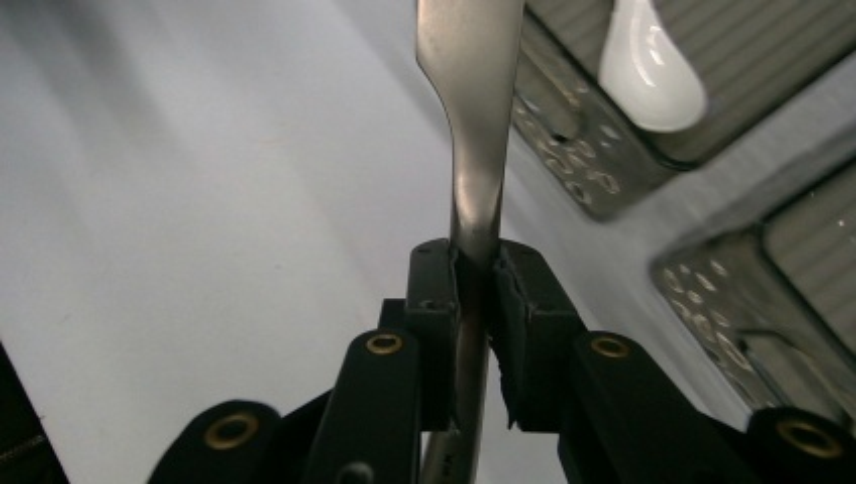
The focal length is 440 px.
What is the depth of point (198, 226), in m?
0.216
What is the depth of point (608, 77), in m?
0.201
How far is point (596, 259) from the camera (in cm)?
19.8
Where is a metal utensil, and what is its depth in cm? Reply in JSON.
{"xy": [467, 29], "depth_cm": 8.6}
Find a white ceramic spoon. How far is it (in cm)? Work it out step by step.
Location: (649, 79)
Endpoints: (608, 92), (676, 48)
Apparent size = √((676 - 608)² + (92 - 48)²) = 81 px
Real size ≈ 3.8 cm
Distance from the camera = focal length × real size / apparent size = 440 × 3.8 / 81 = 20.6 cm
